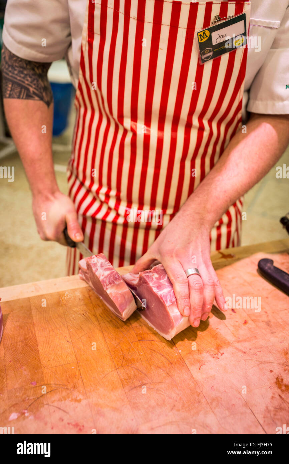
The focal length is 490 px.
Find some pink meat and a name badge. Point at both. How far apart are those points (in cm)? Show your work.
Pink meat: pixel (158, 301), depth: about 68.4 cm
Name badge: pixel (222, 38), depth: about 69.0 cm
Gap across the image: about 37.7 cm
Depth gap = 69.0 - 68.4 = 0.6 cm
Total distance = sqrt(gap across the image^2 + depth gap^2) = sqrt(37.7^2 + 0.6^2) = 37.7 cm
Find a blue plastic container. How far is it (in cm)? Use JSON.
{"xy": [61, 105], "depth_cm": 197.7}
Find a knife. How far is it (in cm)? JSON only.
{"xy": [89, 254], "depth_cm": 79.0}
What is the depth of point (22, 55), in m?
0.796
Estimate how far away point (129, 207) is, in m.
0.816
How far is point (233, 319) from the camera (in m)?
0.729
